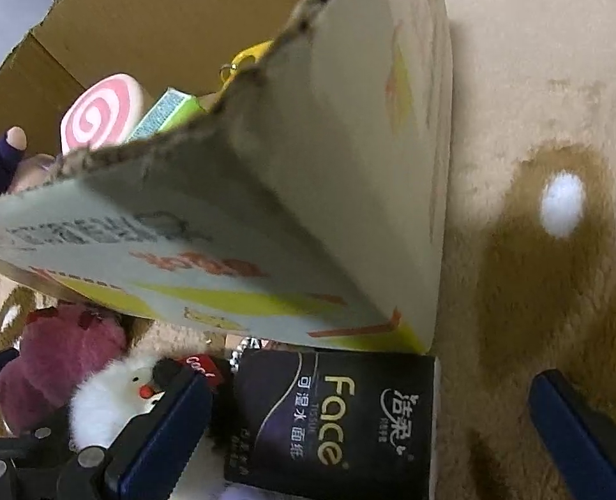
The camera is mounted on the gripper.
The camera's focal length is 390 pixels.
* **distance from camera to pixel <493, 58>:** 6.5 in
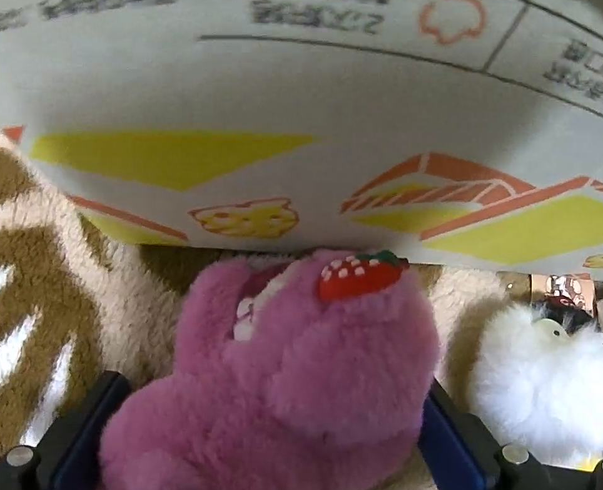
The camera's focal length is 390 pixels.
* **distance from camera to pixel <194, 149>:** 2.6 in
